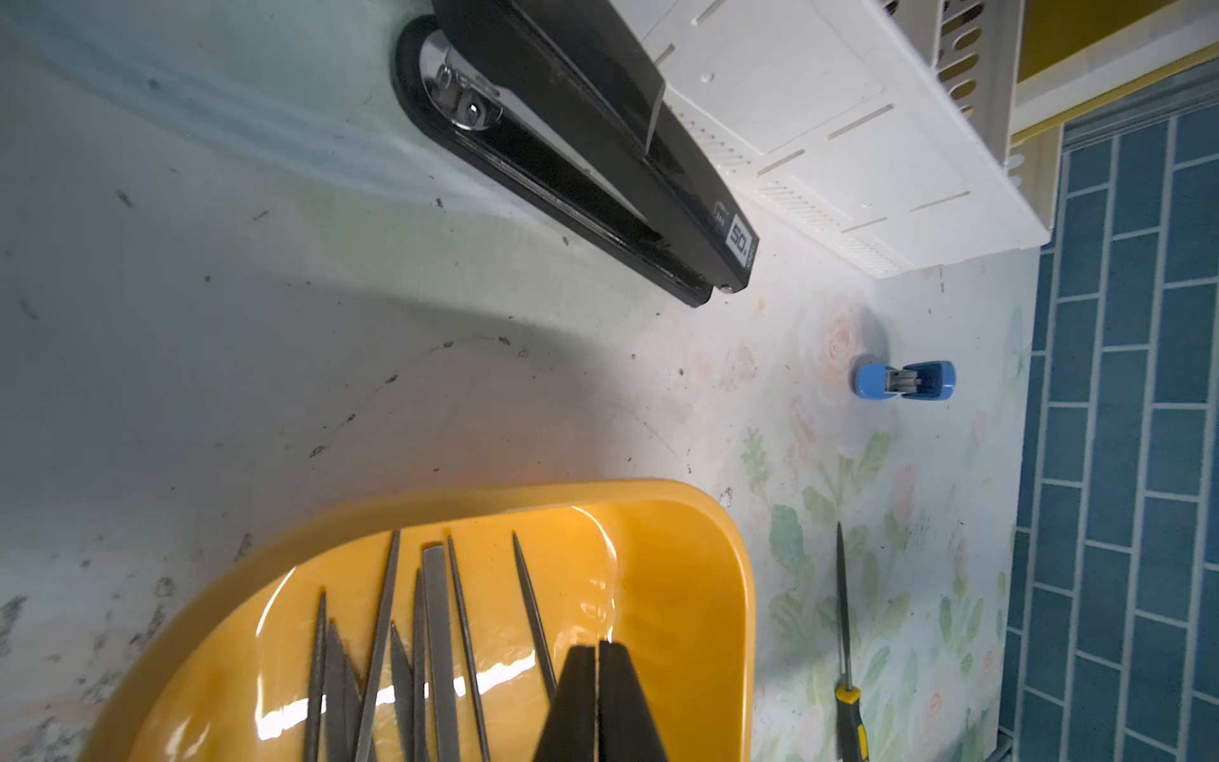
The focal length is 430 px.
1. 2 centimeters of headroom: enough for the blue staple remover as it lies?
no
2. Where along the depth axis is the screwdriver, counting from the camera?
approx. 30.7 centimeters
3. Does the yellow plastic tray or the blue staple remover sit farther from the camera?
the blue staple remover
